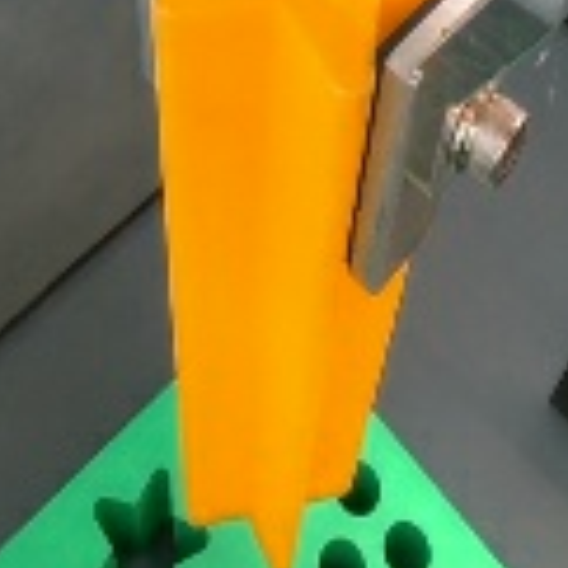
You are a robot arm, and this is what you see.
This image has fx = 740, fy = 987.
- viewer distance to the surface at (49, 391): 424 mm
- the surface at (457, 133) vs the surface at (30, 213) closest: The surface at (457, 133)
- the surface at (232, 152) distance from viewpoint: 133 mm
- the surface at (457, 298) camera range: 474 mm
